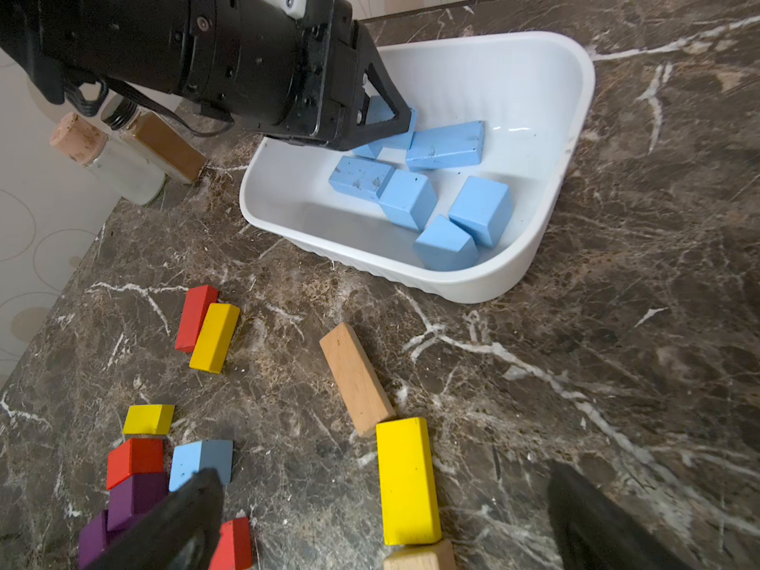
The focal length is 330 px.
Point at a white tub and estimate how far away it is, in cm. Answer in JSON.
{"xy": [515, 81], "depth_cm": 23.0}
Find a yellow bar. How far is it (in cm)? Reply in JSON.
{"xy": [222, 316], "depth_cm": 31.2}
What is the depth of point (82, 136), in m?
0.410
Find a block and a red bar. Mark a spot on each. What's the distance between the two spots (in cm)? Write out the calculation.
Block: at (360, 388), depth ≈ 22.6 cm
Red bar: at (202, 295), depth ≈ 33.5 cm
Offset across the image ≈ 17.7 cm
Depth offset = 33.5 − 22.6 = 10.9 cm
Distance = √(offset across the image² + depth offset²) = √(17.7² + 10.9²) = 20.8 cm
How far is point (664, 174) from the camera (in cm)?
20.7
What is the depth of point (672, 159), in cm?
20.8
